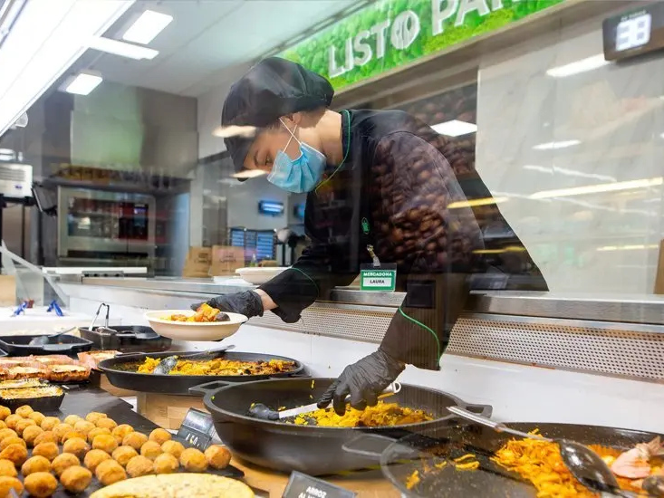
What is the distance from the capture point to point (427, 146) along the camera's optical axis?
164 centimetres

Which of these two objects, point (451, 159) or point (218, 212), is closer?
point (451, 159)

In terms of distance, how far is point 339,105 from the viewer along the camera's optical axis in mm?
2172

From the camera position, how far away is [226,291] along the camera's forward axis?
2.34 m

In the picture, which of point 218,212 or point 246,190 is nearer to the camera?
point 246,190

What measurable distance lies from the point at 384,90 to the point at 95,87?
291 centimetres

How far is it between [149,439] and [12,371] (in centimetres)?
106

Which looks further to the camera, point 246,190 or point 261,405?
point 246,190

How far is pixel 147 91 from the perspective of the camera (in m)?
5.86

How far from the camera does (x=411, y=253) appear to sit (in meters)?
1.47

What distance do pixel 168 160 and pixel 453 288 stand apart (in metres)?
5.63

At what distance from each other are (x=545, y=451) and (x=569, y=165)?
9.76 feet

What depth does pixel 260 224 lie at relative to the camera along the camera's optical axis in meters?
3.49

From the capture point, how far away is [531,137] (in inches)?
146

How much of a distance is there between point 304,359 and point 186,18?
3.65 metres

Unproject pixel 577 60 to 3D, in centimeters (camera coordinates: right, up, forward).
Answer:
(150, 115, 352)

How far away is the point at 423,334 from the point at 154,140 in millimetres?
5555

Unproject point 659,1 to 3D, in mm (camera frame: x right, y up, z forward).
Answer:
(1822, 1381, 3212)

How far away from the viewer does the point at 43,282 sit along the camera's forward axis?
495 cm

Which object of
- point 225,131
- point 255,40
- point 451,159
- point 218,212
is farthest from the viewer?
point 218,212

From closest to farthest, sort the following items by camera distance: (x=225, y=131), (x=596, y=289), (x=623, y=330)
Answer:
(x=623, y=330) < (x=225, y=131) < (x=596, y=289)

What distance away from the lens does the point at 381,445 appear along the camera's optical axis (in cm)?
100

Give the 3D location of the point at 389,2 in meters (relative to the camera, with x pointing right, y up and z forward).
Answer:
(0.41, 1.73, 4.09)
